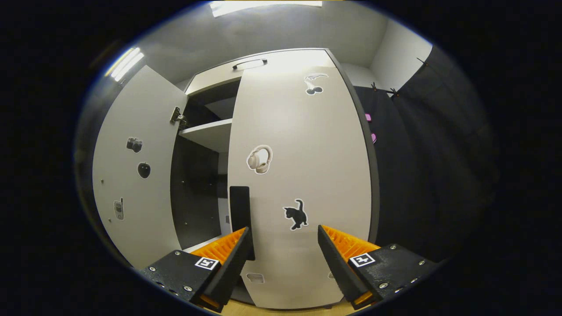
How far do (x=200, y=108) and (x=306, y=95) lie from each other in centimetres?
43.2

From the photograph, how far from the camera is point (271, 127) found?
0.271m

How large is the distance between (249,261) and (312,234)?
0.155 m

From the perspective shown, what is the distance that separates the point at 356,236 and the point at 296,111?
300mm

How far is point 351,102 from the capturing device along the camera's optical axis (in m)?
0.253

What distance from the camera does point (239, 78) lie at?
0.358 meters

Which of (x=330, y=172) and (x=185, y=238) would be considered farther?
(x=185, y=238)

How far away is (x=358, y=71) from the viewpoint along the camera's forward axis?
4.558 feet

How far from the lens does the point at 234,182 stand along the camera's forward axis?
10.13 inches

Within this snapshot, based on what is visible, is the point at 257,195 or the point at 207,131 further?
the point at 207,131

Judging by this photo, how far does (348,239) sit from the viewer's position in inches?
4.03

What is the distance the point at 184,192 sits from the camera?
1.261 ft

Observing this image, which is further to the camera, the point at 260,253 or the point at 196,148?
the point at 196,148

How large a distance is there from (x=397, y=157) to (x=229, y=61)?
3.335 ft

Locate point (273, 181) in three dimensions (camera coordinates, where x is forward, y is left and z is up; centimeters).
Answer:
(24.6, 1.5, -4.0)

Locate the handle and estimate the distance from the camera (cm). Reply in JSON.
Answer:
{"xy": [240, 211], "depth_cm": 21.6}

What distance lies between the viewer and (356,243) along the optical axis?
91 mm

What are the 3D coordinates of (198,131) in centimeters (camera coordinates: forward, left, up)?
(37.8, 26.3, 10.7)
